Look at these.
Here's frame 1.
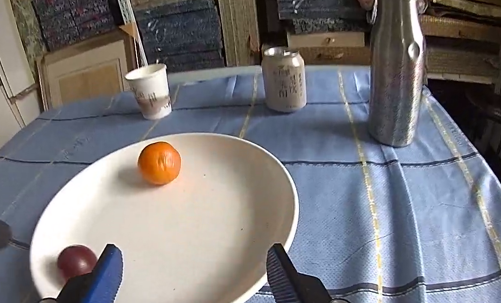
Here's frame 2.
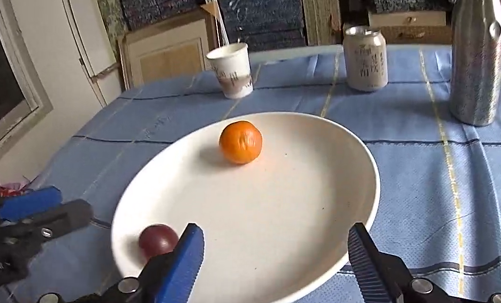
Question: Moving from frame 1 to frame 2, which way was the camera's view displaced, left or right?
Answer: left

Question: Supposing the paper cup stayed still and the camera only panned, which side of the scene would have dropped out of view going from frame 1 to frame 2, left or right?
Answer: right

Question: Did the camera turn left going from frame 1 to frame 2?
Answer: yes

